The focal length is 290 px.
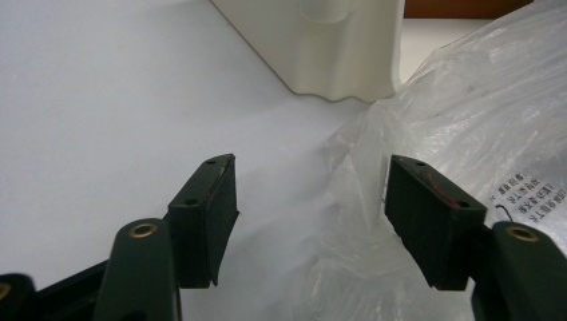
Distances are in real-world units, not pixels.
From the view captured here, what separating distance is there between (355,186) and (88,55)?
18.6 cm

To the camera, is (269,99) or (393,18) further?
(269,99)

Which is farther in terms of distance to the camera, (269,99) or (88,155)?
(269,99)

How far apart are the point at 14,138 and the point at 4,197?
0.118ft

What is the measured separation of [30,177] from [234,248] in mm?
99

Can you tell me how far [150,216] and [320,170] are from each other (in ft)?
0.249

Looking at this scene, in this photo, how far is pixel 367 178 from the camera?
0.356ft

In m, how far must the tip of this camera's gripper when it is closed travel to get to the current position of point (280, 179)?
0.022

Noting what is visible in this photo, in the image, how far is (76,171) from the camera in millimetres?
131

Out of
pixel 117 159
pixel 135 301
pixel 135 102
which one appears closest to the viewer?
pixel 135 301

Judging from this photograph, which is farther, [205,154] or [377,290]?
[205,154]

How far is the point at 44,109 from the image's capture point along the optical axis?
6.07 inches

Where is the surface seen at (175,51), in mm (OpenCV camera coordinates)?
(-71, -72, 190)

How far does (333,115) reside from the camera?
15.9 centimetres

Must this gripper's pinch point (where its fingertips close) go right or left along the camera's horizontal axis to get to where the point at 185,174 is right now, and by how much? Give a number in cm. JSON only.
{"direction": "left", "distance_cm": 5.4}

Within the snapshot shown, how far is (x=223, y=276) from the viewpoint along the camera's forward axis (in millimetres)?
106

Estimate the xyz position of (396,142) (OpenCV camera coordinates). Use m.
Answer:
(0.048, -0.008, 0.124)

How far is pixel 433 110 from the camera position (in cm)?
14.5

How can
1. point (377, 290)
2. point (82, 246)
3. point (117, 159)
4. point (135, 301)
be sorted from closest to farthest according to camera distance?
point (135, 301)
point (377, 290)
point (82, 246)
point (117, 159)

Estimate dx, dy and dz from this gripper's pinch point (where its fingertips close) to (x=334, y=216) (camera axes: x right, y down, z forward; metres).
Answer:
(0.011, 0.014, 0.002)

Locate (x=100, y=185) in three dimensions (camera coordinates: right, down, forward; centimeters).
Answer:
(-8.0, 1.1, 12.7)

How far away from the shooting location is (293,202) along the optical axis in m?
0.125

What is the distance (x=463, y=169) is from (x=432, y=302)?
6.2 cm

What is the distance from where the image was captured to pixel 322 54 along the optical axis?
13.7 cm

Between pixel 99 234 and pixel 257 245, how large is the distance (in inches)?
2.45

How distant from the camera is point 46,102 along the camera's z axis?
15.7 centimetres

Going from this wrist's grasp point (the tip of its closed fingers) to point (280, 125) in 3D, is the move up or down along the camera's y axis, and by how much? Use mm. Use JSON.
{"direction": "up", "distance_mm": 26}
